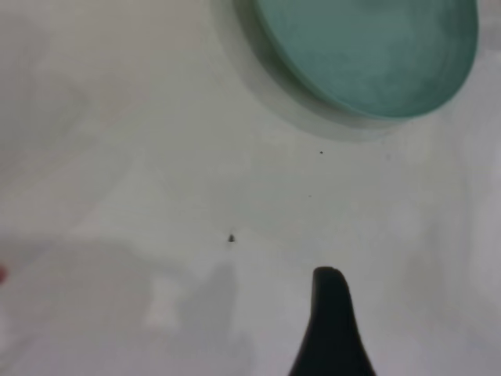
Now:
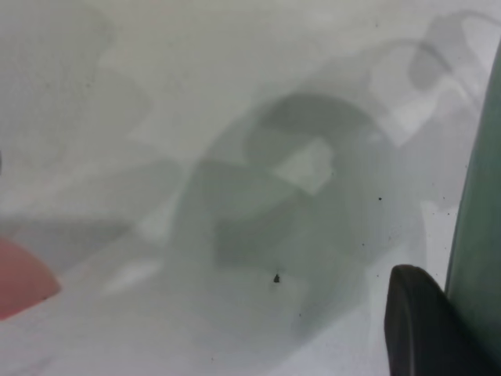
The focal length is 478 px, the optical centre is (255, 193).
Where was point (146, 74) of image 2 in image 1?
[101, 78]
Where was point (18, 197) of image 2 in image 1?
[4, 205]
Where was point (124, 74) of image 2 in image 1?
[81, 80]
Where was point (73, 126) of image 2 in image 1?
[43, 135]
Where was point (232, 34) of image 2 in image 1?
[175, 28]
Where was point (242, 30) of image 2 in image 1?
[184, 23]
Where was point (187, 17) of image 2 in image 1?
[130, 19]
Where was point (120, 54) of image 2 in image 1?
[74, 63]
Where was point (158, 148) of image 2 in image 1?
[123, 143]
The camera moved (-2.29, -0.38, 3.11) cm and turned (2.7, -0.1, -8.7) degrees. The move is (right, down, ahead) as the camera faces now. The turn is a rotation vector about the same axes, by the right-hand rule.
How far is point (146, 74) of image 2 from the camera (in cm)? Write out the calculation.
Match in image 1: (101, 78)
Lens distortion: small
With the camera's turn undone = (101, 78) rotated by (-2.7, 0.1, 8.7) degrees = (121, 80)
Disparity in x = 121 - 146 = -25 px
Pixels from centre = 121 - 255 = -134 px
Depth = (focal length * move right - pixels from centre * move ahead) / disparity = (478 * (-2.29) - (-134) * 3.11) / (-25) = (-1094.62 - (-416.74)) / (-25) = -677.88 / (-25) = 27.1 cm
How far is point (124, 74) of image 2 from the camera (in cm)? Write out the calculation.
Match in image 1: (81, 80)
Lens distortion: small
With the camera's turn undone = (81, 80) rotated by (-2.7, 0.1, 8.7) degrees = (101, 79)
Disparity in x = 101 - 124 = -23 px
Pixels from centre = 101 - 255 = -154 px
Depth = (focal length * move right - pixels from centre * move ahead) / disparity = (478 * (-2.29) - (-154) * 3.11) / (-23) = (-1094.62 - (-478.94)) / (-23) = -615.68 / (-23) = 26.8 cm
